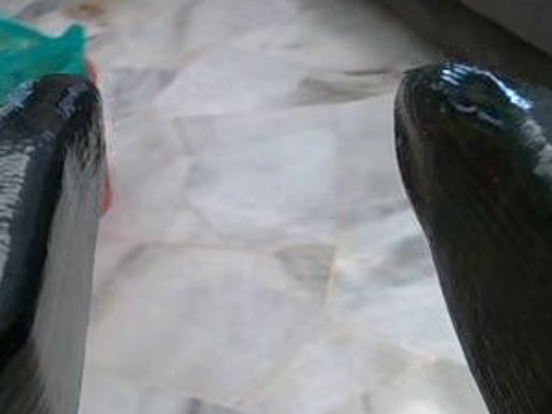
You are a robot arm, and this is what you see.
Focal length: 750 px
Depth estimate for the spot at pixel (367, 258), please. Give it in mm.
1193 millimeters.
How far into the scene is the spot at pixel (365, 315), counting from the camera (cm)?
111.5 centimeters.
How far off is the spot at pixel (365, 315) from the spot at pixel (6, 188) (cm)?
107.4 centimeters.
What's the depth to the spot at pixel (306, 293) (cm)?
115.8 centimeters.
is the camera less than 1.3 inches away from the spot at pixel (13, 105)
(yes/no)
No.
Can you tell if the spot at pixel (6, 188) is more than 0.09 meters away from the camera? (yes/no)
No.
